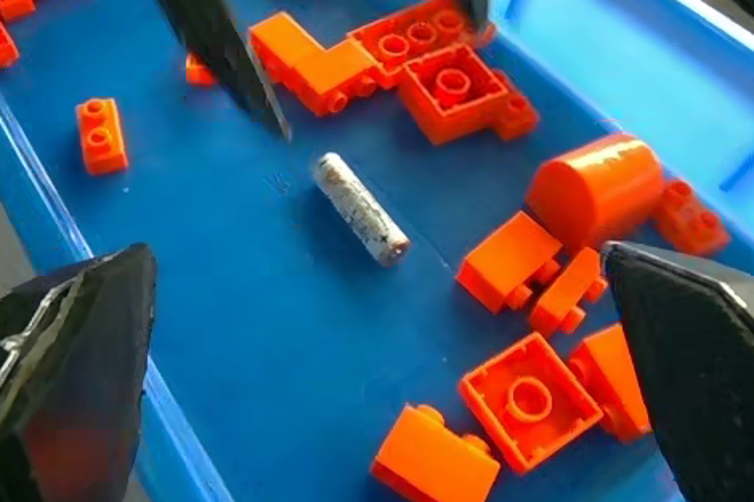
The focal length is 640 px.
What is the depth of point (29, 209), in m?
0.175
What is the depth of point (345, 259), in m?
0.223
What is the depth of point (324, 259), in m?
0.223
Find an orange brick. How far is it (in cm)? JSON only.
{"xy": [445, 472], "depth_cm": 16.7}
